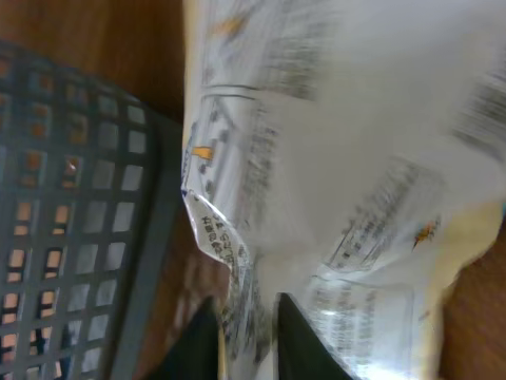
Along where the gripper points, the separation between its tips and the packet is 5.4 cm.
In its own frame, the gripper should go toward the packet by 4.9 cm right and 4.1 cm up.
